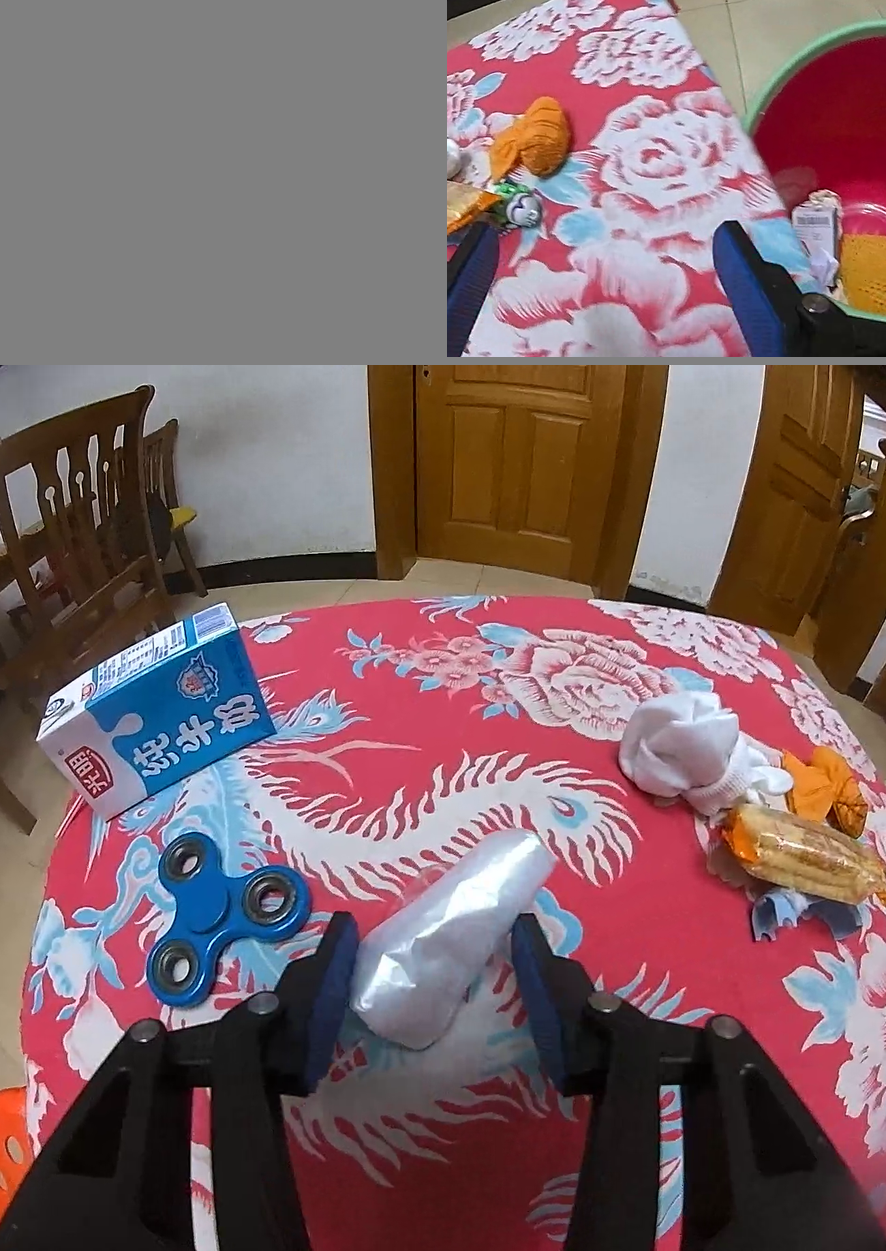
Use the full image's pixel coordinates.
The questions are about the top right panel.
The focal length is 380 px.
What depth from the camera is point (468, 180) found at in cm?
26.6

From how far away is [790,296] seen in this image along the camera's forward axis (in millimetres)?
87

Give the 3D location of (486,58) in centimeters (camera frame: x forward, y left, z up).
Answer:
(35.6, 18.8, 12.4)

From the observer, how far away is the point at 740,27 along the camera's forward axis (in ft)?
3.65

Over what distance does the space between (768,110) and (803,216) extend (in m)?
0.16

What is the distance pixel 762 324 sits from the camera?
8.5 centimetres

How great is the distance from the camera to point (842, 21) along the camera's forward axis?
3.326 feet

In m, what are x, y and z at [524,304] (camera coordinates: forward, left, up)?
(0.203, 0.079, -0.075)

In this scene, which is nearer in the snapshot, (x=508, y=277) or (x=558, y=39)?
(x=508, y=277)

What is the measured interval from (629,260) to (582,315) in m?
0.04

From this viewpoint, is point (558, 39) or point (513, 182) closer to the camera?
point (513, 182)

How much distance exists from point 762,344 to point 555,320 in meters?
0.14

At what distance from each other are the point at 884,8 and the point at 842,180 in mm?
923

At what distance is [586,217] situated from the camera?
0.738 feet

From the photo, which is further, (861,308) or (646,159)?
(861,308)

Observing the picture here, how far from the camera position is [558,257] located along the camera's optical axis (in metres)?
0.21

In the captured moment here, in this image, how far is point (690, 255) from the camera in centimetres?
19.7
